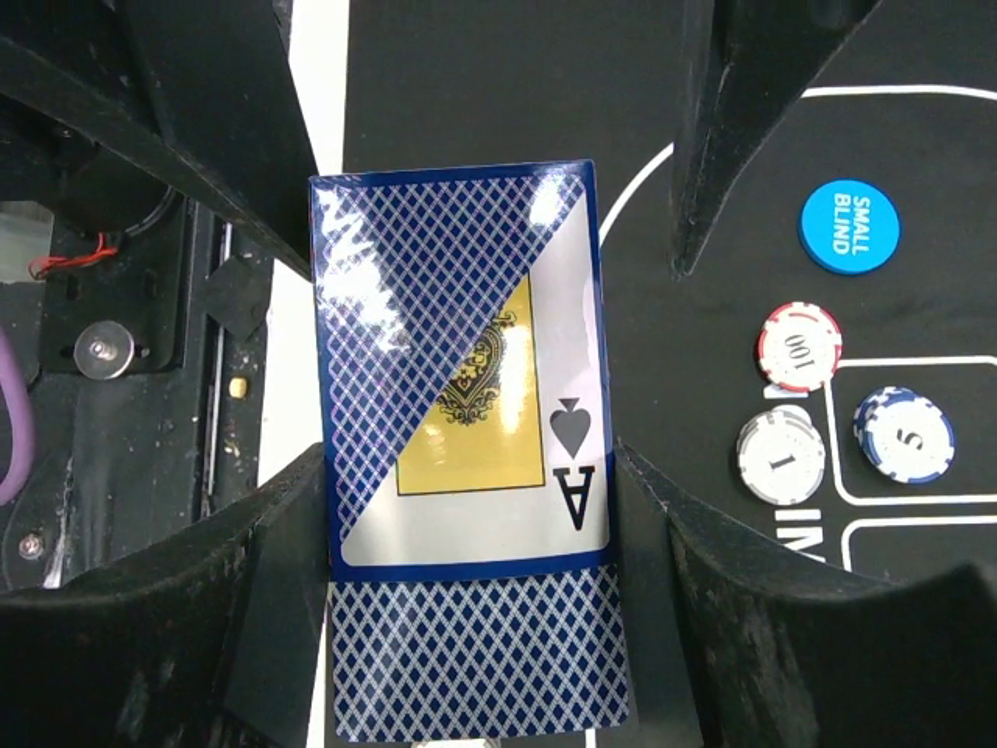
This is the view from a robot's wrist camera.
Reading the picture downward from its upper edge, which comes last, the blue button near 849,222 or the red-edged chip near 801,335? the red-edged chip
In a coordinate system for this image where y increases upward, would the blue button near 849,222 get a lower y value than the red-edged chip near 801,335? no
